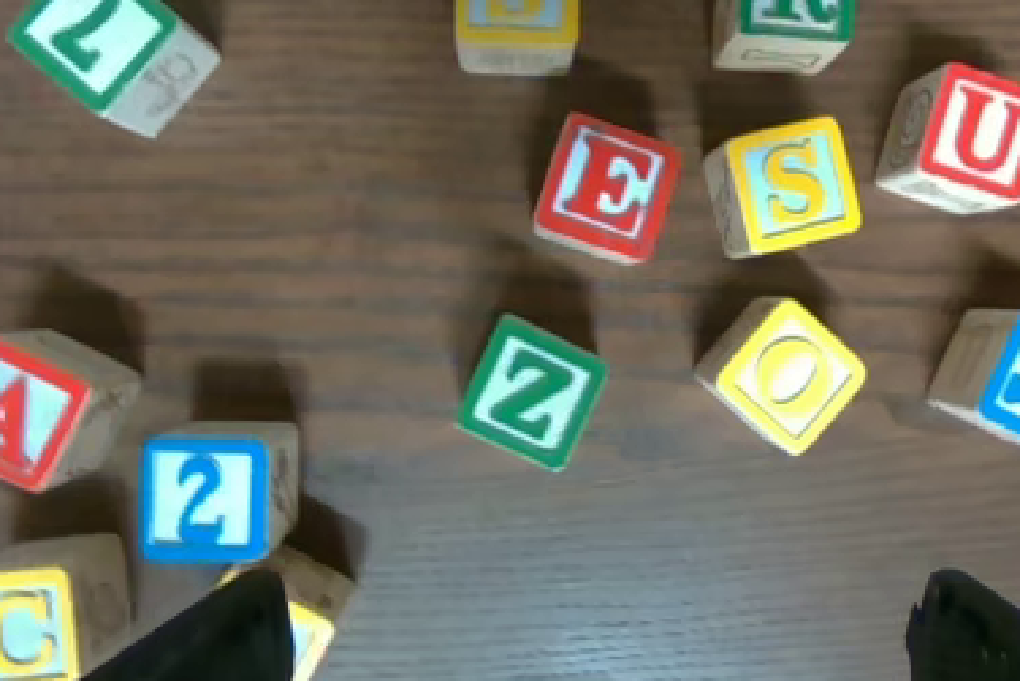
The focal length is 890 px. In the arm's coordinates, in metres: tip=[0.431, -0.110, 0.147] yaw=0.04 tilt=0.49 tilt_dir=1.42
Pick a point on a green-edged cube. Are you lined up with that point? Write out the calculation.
Green-edged cube: pixel (538, 381)
Spot straight below the gripper: (541, 456)
Error right in the image: about -0.001 m
Error up in the image: about 0.019 m
Image right, in the arm's axes = (cos(yaw), sin(yaw)) = (cos(0.04), sin(0.04)) = (0.999, 0.040)
Image up, in the arm's axes = (-sin(yaw), cos(yaw)) = (-0.040, 0.999)
Move = error right * image right + error up * image up = -0.001 * (0.999, 0.040) + 0.019 * (-0.040, 0.999) = (-0.002, 0.019) m
Target = tip + move = (0.431, -0.110) + (-0.002, 0.019) = (0.429, -0.091) m
Distance to move = sqrt((-0.002)^2 + 0.019^2) = 0.019 m
Lined up (within 0.02 m)? 0.019 < 0.02, so yes
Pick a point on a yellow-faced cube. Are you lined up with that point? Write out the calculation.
Yellow-faced cube: pixel (785, 373)
Spot straight below the gripper: (541, 456)
Error right in the image: about 0.061 m
Error up in the image: about 0.021 m
Image right, in the arm's axes = (cos(yaw), sin(yaw)) = (cos(0.04), sin(0.04)) = (0.999, 0.040)
Image up, in the arm's axes = (-sin(yaw), cos(yaw)) = (-0.040, 0.999)
Move = error right * image right + error up * image up = 0.061 * (0.999, 0.040) + 0.021 * (-0.040, 0.999) = (0.060, 0.023) m
Target = tip + move = (0.431, -0.110) + (0.060, 0.023) = (0.491, -0.087) m
Distance to move = sqrt(0.060^2 + 0.023^2) = 0.064 m
Lined up (within 0.02 m)? 0.064 >= 0.02, so no
